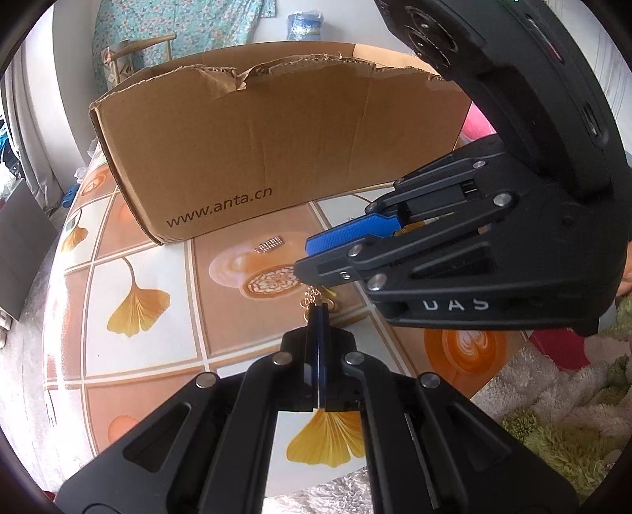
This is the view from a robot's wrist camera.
Tell me the distance between the camera and point (211, 329). In inches, please. Answer in JSON.
Answer:
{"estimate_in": 4.7}
What's the z-distance of point (335, 322) from the camera in inches? Answer in JSON.
Answer:
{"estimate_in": 5.1}
What is the distance between the camera and point (259, 93) in inches? Answer in JSON.
Answer:
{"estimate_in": 4.1}
Estimate the real-world distance between point (272, 149) and point (209, 288). In inches, please. Answer in JSON.
Answer:
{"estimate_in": 3.6}
Is the gap between the camera and point (410, 365) smaller than 10 inches? Answer in JSON.
Answer:
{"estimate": true}
Depth reading at point (272, 149) in inches? Answer in JSON.
Answer:
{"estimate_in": 5.3}
How far is point (410, 365) to point (211, 329) in inches? Answer in JSON.
Answer:
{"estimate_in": 4.4}
So is point (209, 288) further from the camera than 2 inches, would you say? Answer in JSON.
Answer:
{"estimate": true}
